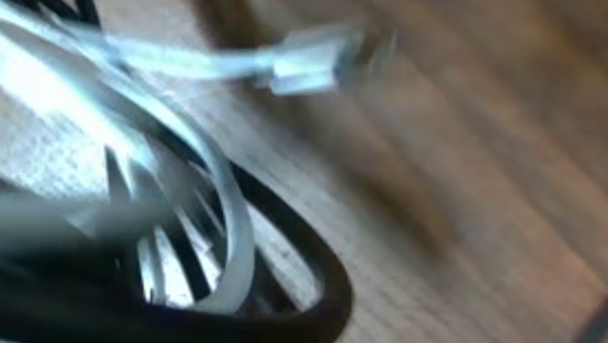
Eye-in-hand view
Q: Is the spot at (502, 324) nearer than 10 centimetres to the camera or not?
A: no
Q: At what distance from the camera does the spot at (494, 98) appear in centimeters? Round it. Leave out the unit.
A: 18
Q: Could you estimate how far the spot at (458, 324) is from the camera in centimeters? Round it. Leave out the unit.
A: 20
